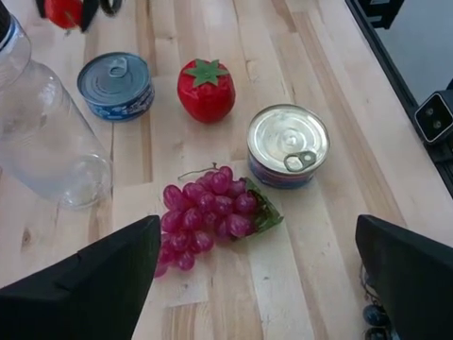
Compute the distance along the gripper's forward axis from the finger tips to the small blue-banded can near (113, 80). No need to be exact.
about 27 centimetres

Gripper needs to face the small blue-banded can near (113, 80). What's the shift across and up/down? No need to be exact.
left 15 centimetres; up 4 centimetres

